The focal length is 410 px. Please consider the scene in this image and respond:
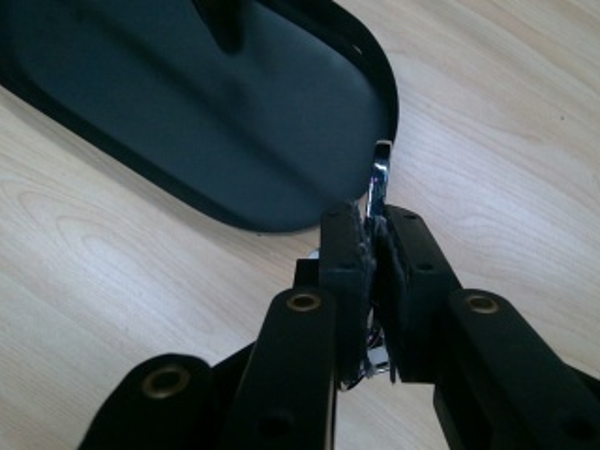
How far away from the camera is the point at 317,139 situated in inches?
10.78

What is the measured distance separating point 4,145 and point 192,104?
0.126 m

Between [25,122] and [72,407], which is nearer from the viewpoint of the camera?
[72,407]

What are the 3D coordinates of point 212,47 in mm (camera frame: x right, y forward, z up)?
(-59, 283, 121)

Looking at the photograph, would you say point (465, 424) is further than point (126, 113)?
No

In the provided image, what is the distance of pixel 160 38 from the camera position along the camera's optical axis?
11.22 inches

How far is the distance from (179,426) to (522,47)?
32.0cm

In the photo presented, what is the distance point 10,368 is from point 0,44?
0.212 m

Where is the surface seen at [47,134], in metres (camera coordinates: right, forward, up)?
(-0.167, 0.285, 0.061)

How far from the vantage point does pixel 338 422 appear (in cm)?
25.4

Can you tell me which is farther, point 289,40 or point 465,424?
point 289,40

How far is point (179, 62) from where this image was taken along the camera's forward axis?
0.283m

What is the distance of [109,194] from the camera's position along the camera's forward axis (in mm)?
279

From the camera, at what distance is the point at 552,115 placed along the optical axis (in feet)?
0.882

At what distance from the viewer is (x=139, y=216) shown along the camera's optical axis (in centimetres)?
27.6

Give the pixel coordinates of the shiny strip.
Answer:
(381, 173)

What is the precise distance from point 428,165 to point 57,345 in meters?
0.266

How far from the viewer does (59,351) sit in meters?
0.270
